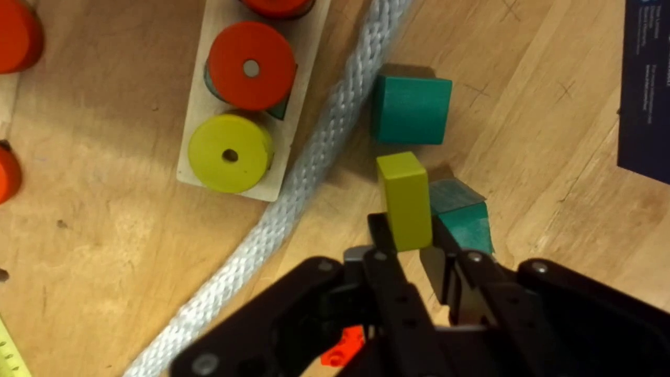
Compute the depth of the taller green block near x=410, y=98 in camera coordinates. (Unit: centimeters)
19
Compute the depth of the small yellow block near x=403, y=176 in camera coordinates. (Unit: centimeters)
15
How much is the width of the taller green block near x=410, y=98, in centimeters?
4
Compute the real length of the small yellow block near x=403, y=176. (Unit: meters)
0.04
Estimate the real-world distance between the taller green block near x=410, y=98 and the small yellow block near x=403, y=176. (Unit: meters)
0.06
